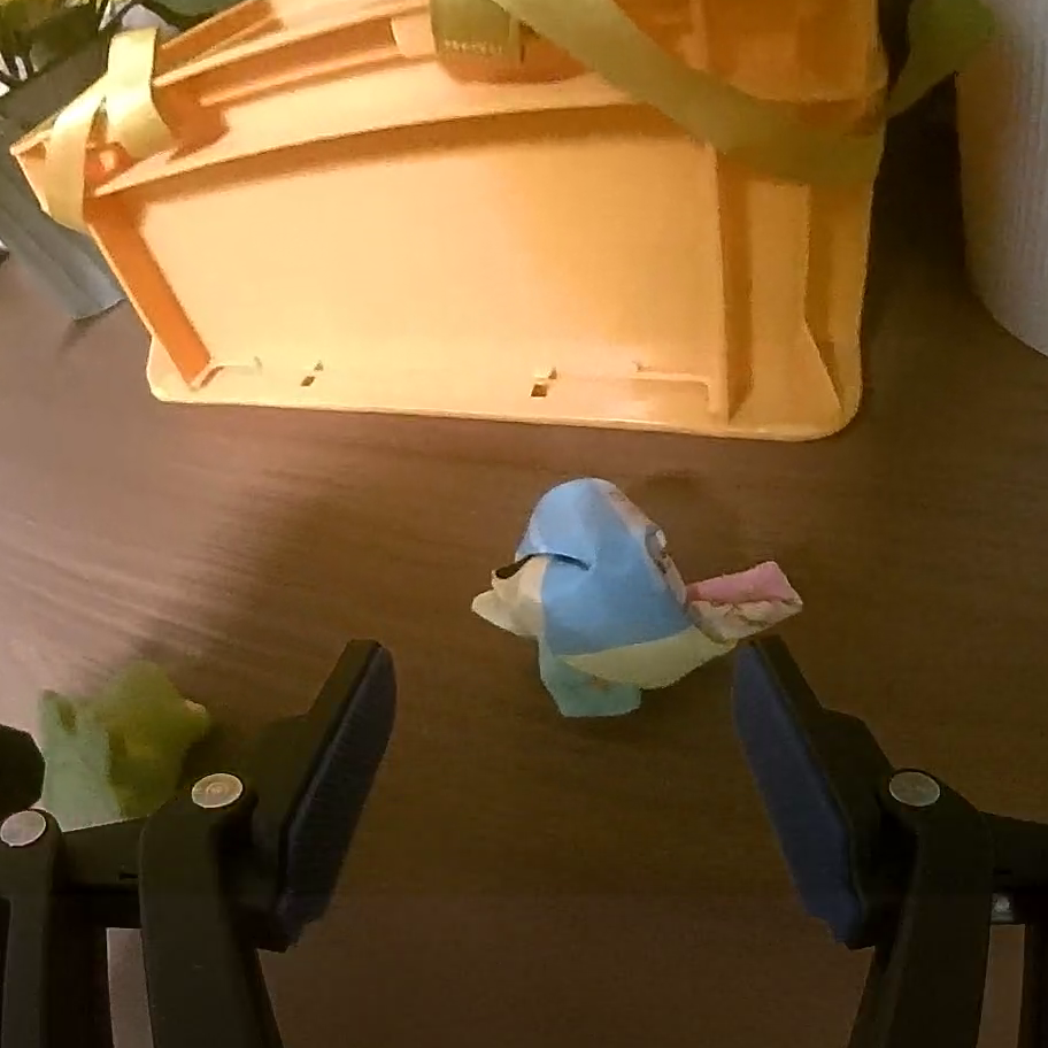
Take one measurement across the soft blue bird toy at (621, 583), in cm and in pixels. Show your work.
Physical size ≈ 5.3 cm
Edge pixels: (544, 494), (695, 669)
Size in pixels = sqrt((695 - 544)^2 + (669 - 494)^2) = 231 px
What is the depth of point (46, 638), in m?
0.21
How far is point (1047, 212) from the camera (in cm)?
17.9
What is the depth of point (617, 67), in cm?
11.8
